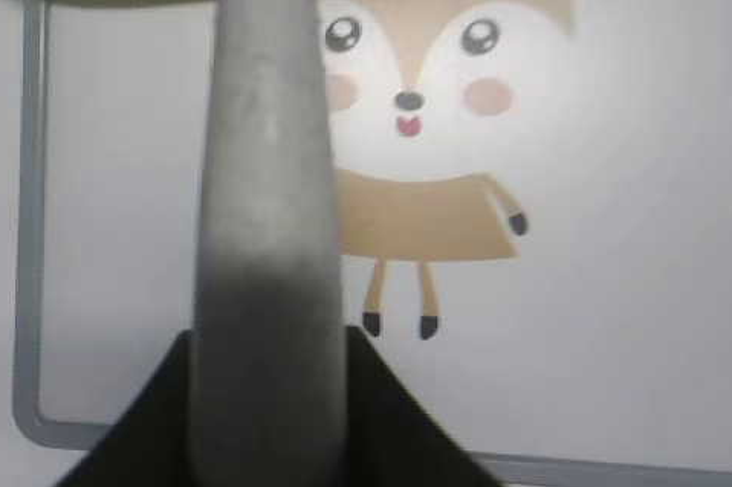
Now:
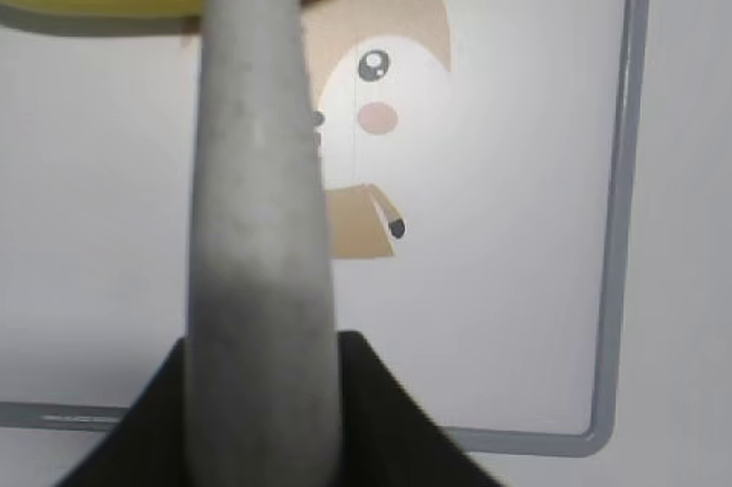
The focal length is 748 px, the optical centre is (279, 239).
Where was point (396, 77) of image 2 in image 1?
[508, 48]
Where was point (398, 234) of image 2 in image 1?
[519, 230]
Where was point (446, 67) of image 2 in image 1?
[569, 35]
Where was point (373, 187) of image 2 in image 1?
[486, 176]
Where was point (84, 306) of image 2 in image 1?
[158, 314]
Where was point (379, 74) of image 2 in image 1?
[488, 46]
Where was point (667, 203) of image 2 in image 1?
out of view
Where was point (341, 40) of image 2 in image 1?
[439, 9]
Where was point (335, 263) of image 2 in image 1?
[438, 266]
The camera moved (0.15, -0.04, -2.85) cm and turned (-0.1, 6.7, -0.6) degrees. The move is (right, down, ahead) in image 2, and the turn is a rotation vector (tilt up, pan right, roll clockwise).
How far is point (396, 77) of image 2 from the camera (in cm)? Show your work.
In image 1: (508, 48)
Lens distortion: small
Corrected for the turn = (508, 48) rotated by (0.1, -6.7, 0.6) degrees = (417, 54)
Shift in y = 54 - 77 = -23 px
Pixels from centre = 54 - 239 = -185 px
Depth = (focal length · move down - pixels from centre · move ahead) / shift = (748 · (-0.04) - (-185) · (-2.85)) / (-23) = (-29.92 - 527.25) / (-23) = -557.17 / (-23) = 24.2 cm
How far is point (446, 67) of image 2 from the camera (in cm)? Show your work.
In image 1: (569, 35)
Lens distortion: small
Corrected for the turn = (569, 35) rotated by (0.1, -6.7, 0.6) degrees = (474, 44)
Shift in x = 474 - 446 = 28 px
Pixels from centre = 474 - 279 = 195 px
Depth = (focal length · move right - pixels from centre · move ahead) / shift = (748 · 0.15 - 195 · (-2.85)) / 28 = (112.2 - (-555.75)) / 28 = 667.95 / 28 = 23.9 cm
